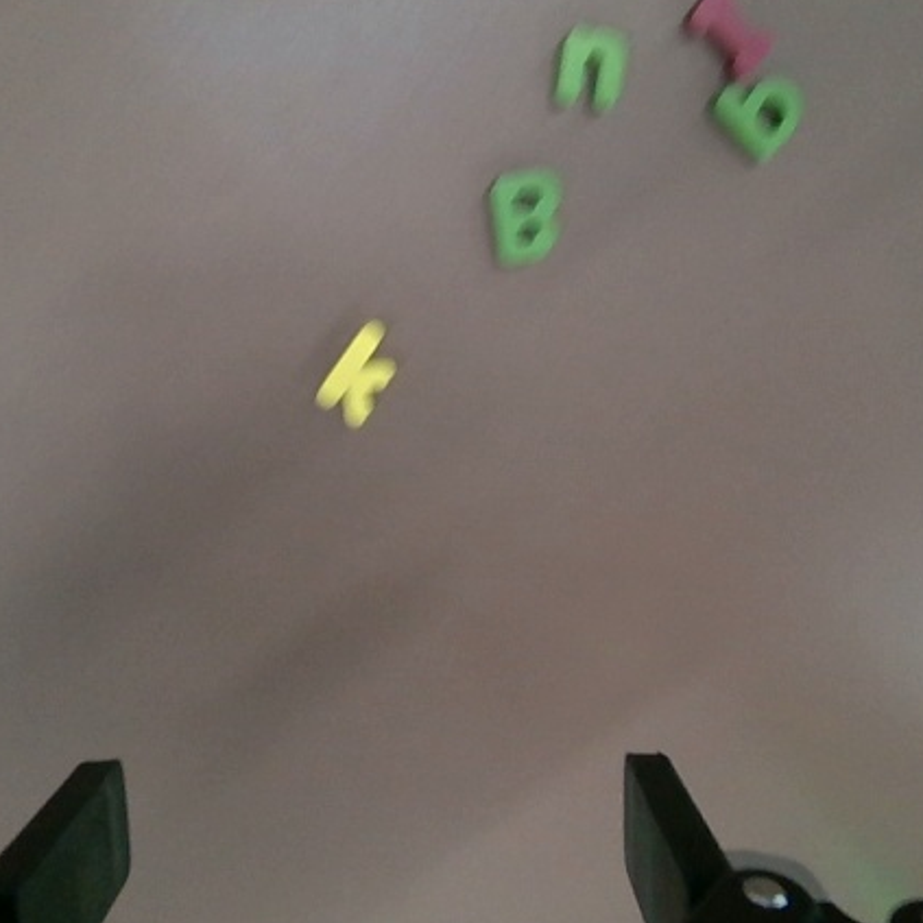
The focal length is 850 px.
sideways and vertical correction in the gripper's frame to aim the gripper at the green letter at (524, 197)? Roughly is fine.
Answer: right by 2 inches, then up by 6 inches
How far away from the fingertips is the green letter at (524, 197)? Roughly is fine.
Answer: about 9 inches
